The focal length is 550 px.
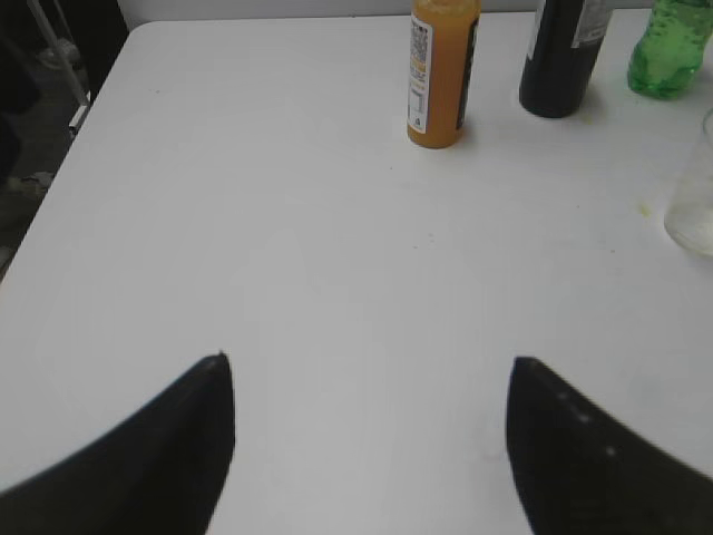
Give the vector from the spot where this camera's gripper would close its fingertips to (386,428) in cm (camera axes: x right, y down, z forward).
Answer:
(1.5, 7.4, 21.5)

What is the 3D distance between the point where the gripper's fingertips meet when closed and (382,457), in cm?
22.2

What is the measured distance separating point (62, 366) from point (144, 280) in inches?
3.10

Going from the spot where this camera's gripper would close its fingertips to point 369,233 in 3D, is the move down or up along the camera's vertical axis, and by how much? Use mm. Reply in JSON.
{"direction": "up", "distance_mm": 48}

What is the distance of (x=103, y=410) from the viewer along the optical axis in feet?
1.140

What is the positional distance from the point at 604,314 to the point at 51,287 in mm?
399

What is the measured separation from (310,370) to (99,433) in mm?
133

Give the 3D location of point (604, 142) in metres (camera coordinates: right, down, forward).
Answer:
(0.223, -0.096, 0.496)

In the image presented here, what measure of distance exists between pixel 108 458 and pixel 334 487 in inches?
10.19

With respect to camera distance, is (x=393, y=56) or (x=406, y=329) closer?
(x=406, y=329)

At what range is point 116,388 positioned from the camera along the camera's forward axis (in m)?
0.357

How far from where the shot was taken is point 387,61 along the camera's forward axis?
0.589m

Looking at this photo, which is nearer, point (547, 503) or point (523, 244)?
point (547, 503)

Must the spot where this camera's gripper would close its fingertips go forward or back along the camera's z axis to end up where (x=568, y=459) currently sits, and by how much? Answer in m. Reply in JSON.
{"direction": "back", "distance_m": 0.031}

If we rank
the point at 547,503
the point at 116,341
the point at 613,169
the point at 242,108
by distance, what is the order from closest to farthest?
1. the point at 547,503
2. the point at 116,341
3. the point at 613,169
4. the point at 242,108

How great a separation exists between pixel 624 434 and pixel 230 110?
0.513 metres

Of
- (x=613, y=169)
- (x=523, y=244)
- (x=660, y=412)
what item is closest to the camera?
(x=660, y=412)

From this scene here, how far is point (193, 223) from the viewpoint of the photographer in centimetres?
44.7

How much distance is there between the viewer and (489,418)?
33.7 centimetres

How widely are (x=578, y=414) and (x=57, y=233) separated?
450 millimetres

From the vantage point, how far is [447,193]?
461 mm

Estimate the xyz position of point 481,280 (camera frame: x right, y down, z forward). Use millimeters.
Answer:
(92, 23, 402)

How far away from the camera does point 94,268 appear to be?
42.1 centimetres

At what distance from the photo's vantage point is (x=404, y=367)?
1.181 ft

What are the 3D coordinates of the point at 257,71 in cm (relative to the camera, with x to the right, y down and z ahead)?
(-10.5, -18.8, 58.4)

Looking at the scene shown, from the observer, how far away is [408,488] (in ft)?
1.026

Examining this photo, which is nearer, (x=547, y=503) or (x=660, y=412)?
(x=547, y=503)
